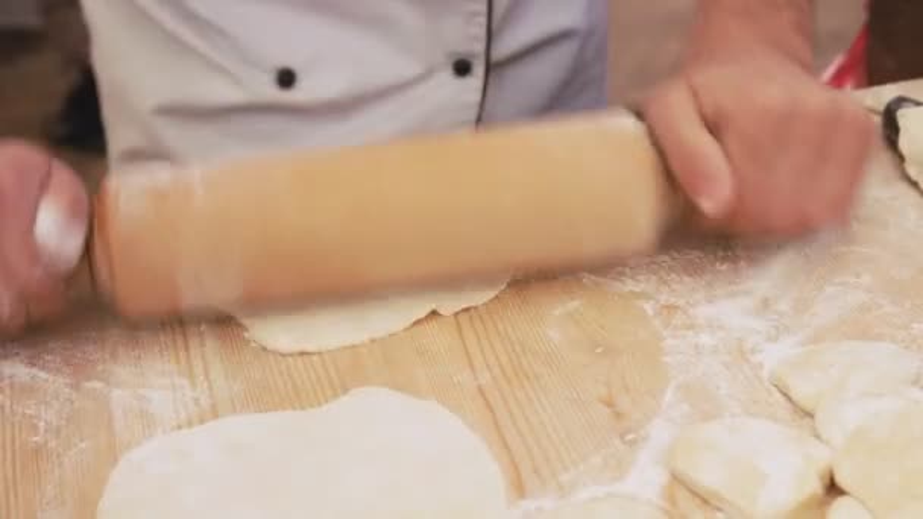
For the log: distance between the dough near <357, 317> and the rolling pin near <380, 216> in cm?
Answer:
5.4 centimeters
